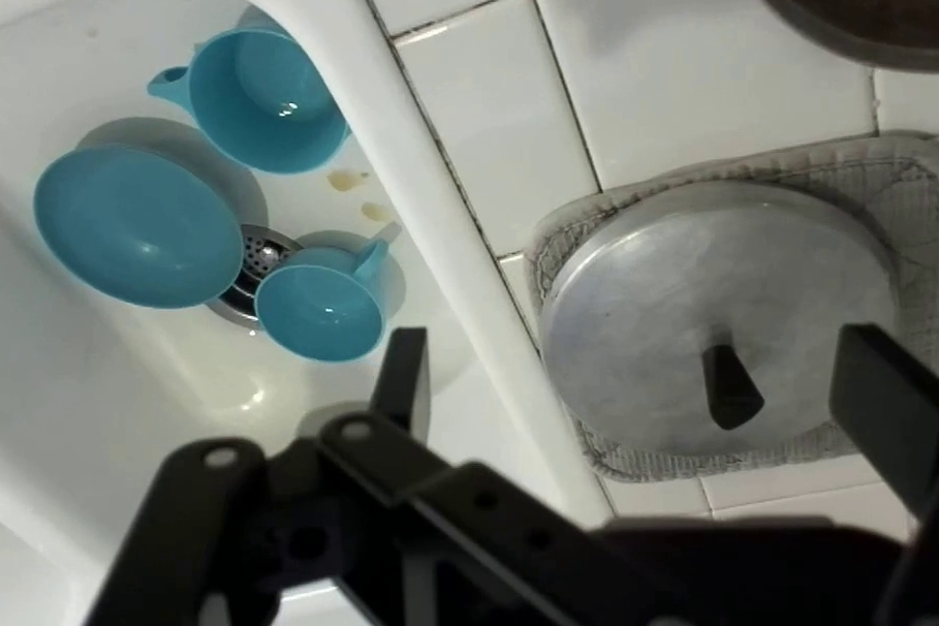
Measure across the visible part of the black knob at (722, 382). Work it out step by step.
Physical size ≈ 3.4 cm
Edges: (704, 351), (746, 421)
Apparent size = √((746 − 704)² + (421 − 351)²) = 82 px
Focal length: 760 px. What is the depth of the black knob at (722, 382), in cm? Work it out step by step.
Distance = focal length × physical size / apparent size = 760 × 3.4 / 82 = 31.5 cm
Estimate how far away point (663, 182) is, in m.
0.31
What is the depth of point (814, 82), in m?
0.29
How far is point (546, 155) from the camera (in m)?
0.31
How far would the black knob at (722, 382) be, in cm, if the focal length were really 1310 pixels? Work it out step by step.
Distance = focal length × physical size / apparent size = 1310 × 3.4 / 82 = 54.3 cm
